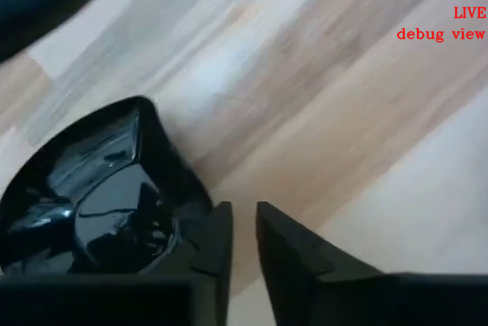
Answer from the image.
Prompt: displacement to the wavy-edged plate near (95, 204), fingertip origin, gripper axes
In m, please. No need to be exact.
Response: left 0.05 m, up 0.01 m, back 0.01 m

